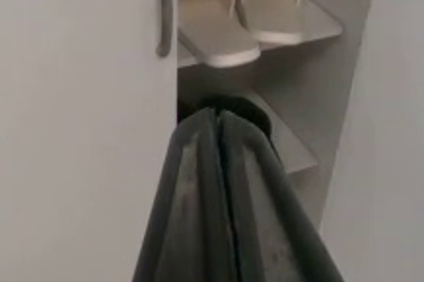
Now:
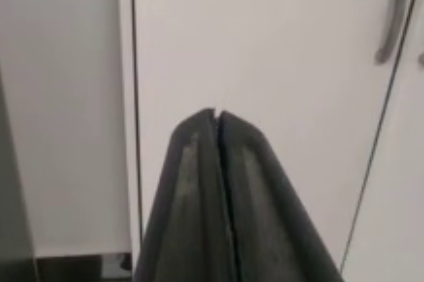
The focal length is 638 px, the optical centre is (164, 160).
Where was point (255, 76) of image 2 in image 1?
[38, 90]
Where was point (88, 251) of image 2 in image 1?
out of view
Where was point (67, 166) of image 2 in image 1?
out of view
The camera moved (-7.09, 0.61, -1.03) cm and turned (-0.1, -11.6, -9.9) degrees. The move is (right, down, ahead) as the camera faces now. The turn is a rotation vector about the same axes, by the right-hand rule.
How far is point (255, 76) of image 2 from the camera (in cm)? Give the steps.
Match in image 1: (38, 90)
Lens distortion: small
Without the rotation = (38, 90) rotated by (0.1, 11.6, 9.9) degrees = (182, 81)
Disparity in x = 182 − 255 = -73 px
Pixels from centre = 182 − 164 = 18 px
Depth = (focal length × move right − pixels from centre × move ahead) / disparity = (638 × (-7.09) − 18 × (-1.03)) / (-73) = (-4523.42 − (-18.54)) / (-73) = -4504.88 / (-73) = 61.7 cm
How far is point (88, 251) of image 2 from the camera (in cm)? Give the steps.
Match in image 1: out of view, so can't triangulate
Estimated depth ≈ 115.4 cm
